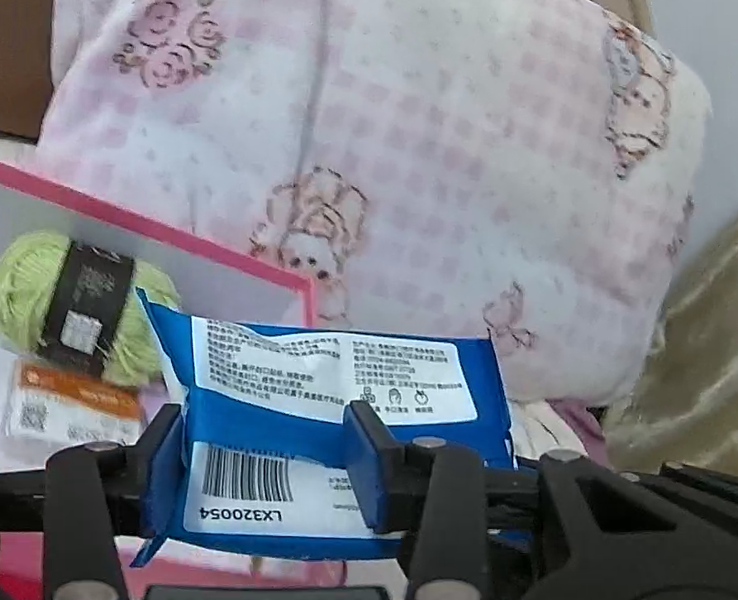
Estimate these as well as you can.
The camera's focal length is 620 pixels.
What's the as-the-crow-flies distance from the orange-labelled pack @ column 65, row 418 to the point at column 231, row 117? 0.23 meters
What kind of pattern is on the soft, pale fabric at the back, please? It has pink checks with cartoon animal figures.
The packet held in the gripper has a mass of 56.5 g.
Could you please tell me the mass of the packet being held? 56.5 g
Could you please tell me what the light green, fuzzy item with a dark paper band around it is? It is a ball of yarn.
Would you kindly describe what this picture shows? A black gripper holds a blue packet with white labels above a pink-edged box containing green yarn and an orange-and-white pack, with a pale pink cartoon-print pillow behind.
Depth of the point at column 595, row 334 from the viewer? 0.60 meters
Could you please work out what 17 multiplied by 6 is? 102
